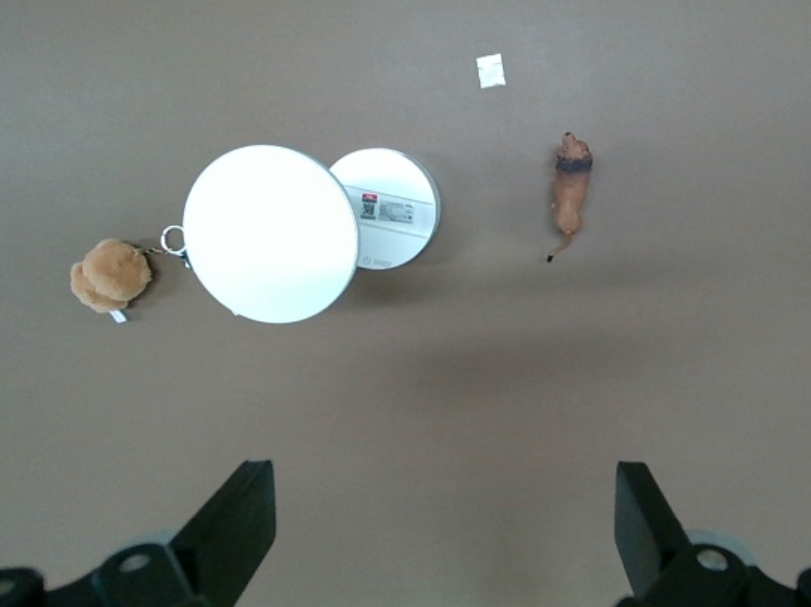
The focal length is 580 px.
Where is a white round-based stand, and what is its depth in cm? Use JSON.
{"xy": [394, 196], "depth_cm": 56.0}
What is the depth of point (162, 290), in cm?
61.8
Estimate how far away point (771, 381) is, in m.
0.60
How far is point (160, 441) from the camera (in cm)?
65.0
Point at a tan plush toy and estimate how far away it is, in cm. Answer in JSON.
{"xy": [111, 275], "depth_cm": 57.8}
